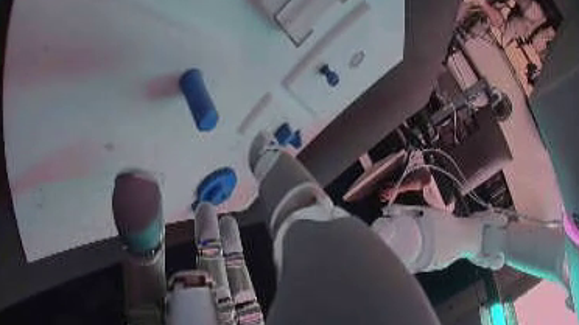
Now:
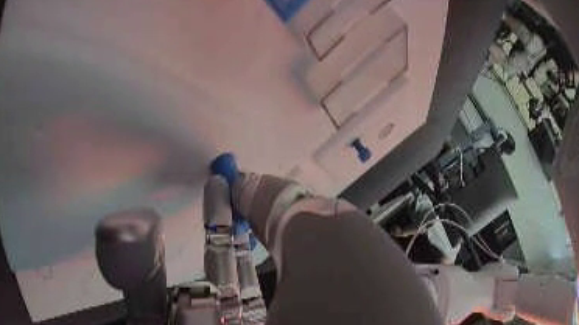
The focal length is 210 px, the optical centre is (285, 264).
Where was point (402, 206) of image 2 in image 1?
[395, 163]
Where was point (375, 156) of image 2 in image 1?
[352, 90]
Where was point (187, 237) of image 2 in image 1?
[171, 167]
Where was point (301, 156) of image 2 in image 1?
[271, 82]
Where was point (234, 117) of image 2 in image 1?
[201, 39]
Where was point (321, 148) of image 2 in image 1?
[290, 74]
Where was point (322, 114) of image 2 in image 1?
[282, 34]
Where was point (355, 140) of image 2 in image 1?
[324, 66]
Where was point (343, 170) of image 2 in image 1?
[317, 101]
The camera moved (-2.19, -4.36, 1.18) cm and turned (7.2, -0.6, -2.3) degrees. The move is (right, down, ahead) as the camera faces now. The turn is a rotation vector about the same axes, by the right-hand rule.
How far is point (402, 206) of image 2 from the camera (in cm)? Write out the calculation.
Same point in image 1: (395, 163)
Lens distortion: too large to triangulate
Estimated depth ≈ 158.3 cm
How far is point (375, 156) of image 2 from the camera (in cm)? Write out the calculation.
Same point in image 1: (352, 90)
Lens distortion: too large to triangulate
Estimated depth ≈ 27.5 cm
